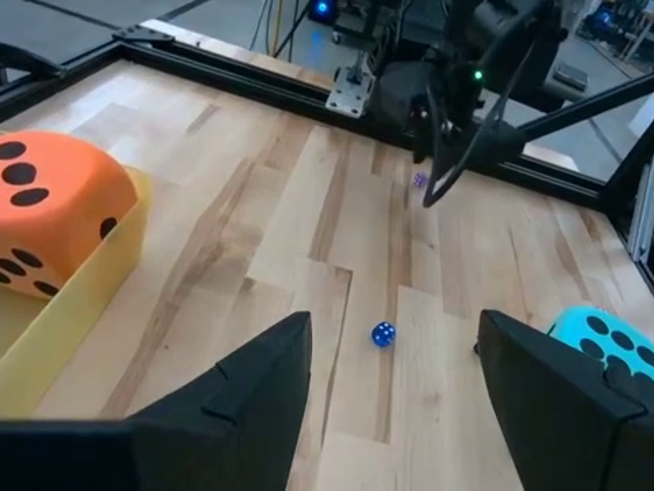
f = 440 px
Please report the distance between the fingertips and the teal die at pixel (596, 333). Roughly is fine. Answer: The gap is 0.25 m.
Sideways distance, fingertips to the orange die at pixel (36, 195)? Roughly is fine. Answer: About 0.19 m left.
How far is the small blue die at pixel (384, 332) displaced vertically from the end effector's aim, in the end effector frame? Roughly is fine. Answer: Around 0.12 m down, I think.
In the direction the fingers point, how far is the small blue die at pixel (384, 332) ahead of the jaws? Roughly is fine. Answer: The small blue die at pixel (384, 332): 0.21 m.
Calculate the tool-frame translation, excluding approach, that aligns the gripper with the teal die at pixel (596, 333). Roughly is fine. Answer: It's 0.15 m right and 0.10 m down in the gripper's frame.
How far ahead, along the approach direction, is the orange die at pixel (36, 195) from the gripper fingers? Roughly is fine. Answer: About 0.14 m along the axis.
